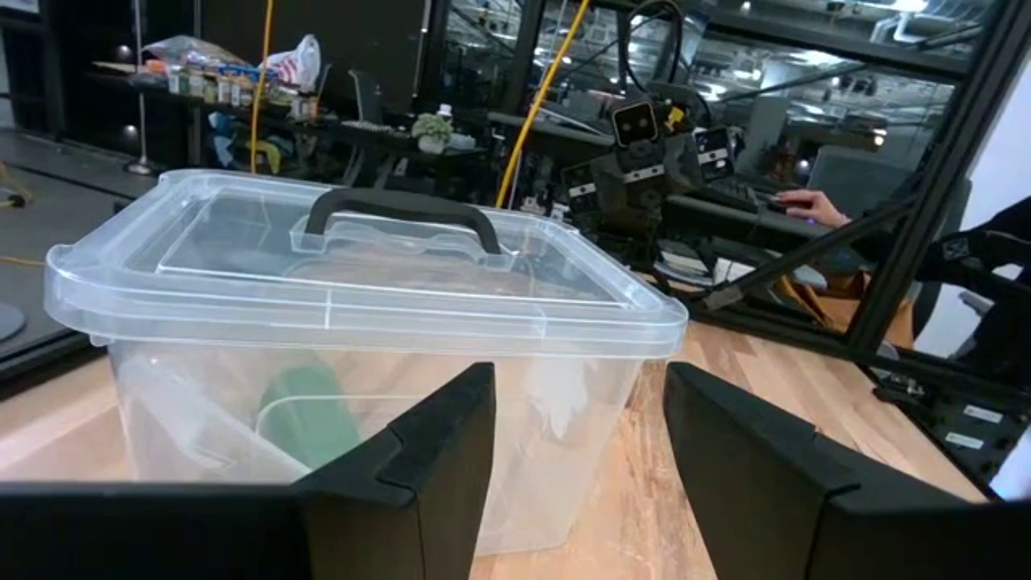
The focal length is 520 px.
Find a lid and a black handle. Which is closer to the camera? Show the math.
Lid: at (195, 297), depth: about 17.9 cm
Black handle: at (389, 203), depth: about 31.0 cm
Compare the depths: 17.9 < 31.0
Closer: lid
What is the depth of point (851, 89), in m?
2.542
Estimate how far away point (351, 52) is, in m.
3.100
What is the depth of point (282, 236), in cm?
29.7
